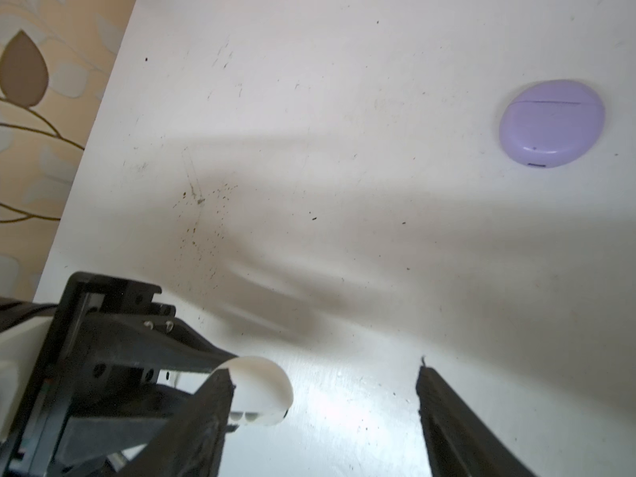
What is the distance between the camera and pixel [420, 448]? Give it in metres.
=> 0.169 m
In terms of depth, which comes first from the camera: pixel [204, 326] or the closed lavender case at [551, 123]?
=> the closed lavender case at [551, 123]
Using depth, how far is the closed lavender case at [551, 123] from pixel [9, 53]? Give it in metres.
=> 0.731 m
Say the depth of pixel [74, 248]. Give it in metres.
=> 0.429 m
